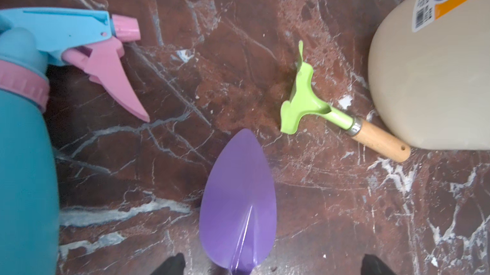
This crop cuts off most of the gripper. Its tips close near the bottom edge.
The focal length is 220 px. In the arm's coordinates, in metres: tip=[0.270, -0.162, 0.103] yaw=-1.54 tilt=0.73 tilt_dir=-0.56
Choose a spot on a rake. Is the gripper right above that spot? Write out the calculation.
Rake: at (301, 105)
Going straight down, the gripper lands at: (230, 230)
Error right in the picture: about 0.073 m
Error up in the picture: about 0.098 m
Picture right, in the arm's axes = (cos(yaw), sin(yaw)) = (cos(-1.54), sin(-1.54)) = (0.031, -1.000)
Picture up, in the arm's axes = (-sin(yaw), cos(yaw)) = (1.000, 0.031)
Move = error right * picture right + error up * picture up = 0.073 * (0.031, -1.000) + 0.098 * (1.000, 0.031) = (0.100, -0.070) m
New position = tip + move = (0.270, -0.162) + (0.100, -0.070) = (0.370, -0.232) m
Distance to move = sqrt(0.100^2 + (-0.070)^2) = 0.122 m
Lined up (within 0.02 m)? 0.122 >= 0.02, so no
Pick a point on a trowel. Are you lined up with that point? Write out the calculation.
Trowel: at (237, 200)
Going straight down, the gripper lands at: (230, 230)
Error right in the picture: about 0.006 m
Error up in the picture: about 0.019 m
Picture right, in the arm's axes = (cos(yaw), sin(yaw)) = (cos(-1.54), sin(-1.54)) = (0.031, -1.000)
Picture up, in the arm's axes = (-sin(yaw), cos(yaw)) = (1.000, 0.031)
Move = error right * picture right + error up * picture up = 0.006 * (0.031, -1.000) + 0.019 * (1.000, 0.031) = (0.019, -0.005) m
New position = tip + move = (0.270, -0.162) + (0.019, -0.005) = (0.289, -0.167) m
Distance to move = sqrt(0.019^2 + (-0.005)^2) = 0.01965 m
Lined up (within 0.02 m)? 0.01965 < 0.02, so yes
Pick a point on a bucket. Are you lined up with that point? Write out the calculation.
Bucket: at (465, 86)
Going straight down, the gripper lands at: (230, 230)
Error right in the picture: about 0.167 m
Error up in the picture: about 0.102 m
Picture right, in the arm's axes = (cos(yaw), sin(yaw)) = (cos(-1.54), sin(-1.54)) = (0.031, -1.000)
Picture up, in the arm's axes = (-sin(yaw), cos(yaw)) = (1.000, 0.031)
Move = error right * picture right + error up * picture up = 0.167 * (0.031, -1.000) + 0.102 * (1.000, 0.031) = (0.107, -0.164) m
New position = tip + move = (0.270, -0.162) + (0.107, -0.164) = (0.377, -0.326) m
Distance to move = sqrt(0.107^2 + (-0.164)^2) = 0.196 m
Lined up (within 0.02 m)? 0.196 >= 0.02, so no
